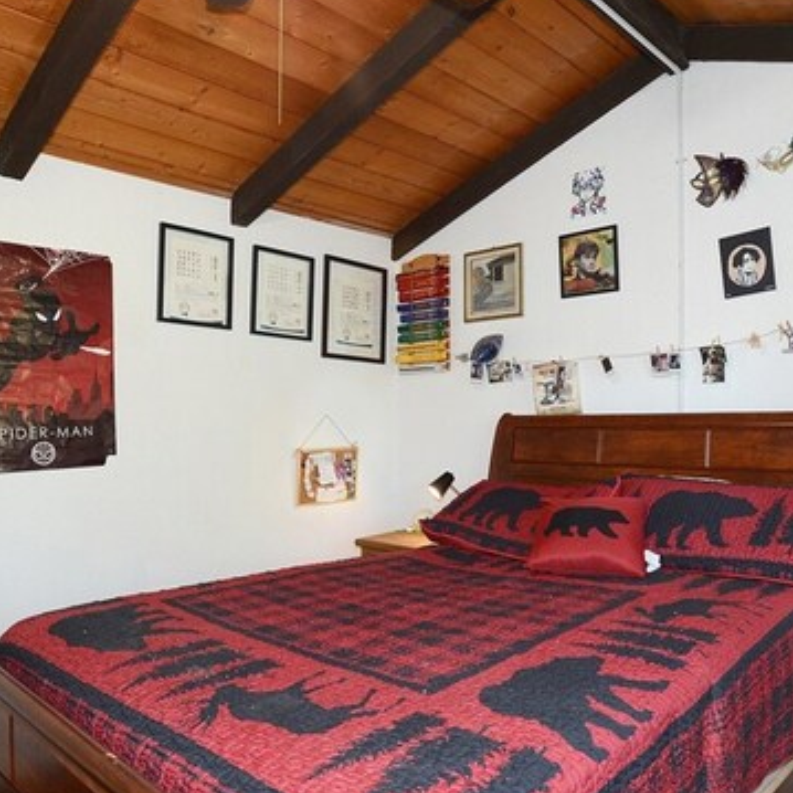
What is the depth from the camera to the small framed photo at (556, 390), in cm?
351.4
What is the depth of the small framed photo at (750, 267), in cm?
292.4
